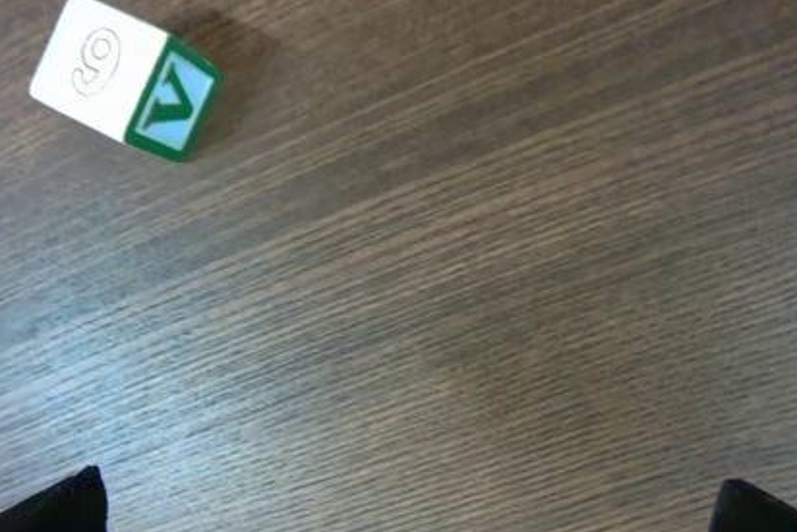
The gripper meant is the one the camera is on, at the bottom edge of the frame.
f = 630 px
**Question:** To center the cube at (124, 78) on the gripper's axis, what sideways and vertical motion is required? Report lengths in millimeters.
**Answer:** Left: 70 mm; up: 52 mm.

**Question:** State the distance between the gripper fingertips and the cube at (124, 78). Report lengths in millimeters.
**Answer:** Roughly 124 mm.

